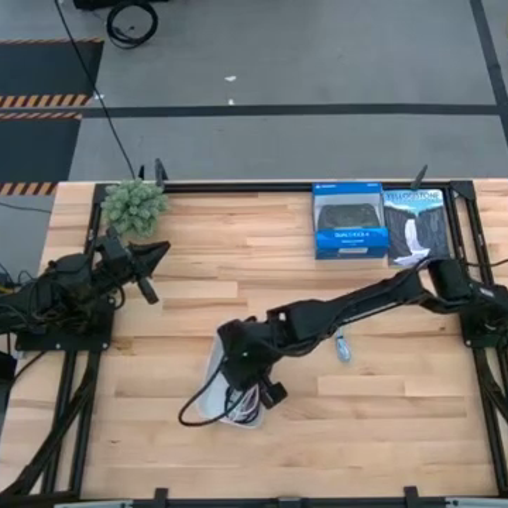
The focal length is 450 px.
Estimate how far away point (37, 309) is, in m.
0.832
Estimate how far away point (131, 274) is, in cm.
88.5
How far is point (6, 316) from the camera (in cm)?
85.0
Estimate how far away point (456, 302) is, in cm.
69.9
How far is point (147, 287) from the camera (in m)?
0.850
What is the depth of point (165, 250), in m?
0.925
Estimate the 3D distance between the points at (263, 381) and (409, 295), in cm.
33.6
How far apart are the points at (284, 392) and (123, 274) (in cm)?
38.2
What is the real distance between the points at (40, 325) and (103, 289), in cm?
17.9
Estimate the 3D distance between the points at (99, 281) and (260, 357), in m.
0.341
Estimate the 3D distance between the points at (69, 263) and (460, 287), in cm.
66.0
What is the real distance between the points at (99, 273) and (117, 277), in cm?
3.7
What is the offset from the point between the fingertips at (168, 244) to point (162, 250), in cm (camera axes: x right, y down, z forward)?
-0.7, 1.2, -1.7
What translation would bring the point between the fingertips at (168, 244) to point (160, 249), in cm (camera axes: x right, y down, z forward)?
-1.3, 0.9, -1.6
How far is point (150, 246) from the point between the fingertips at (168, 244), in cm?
3.7
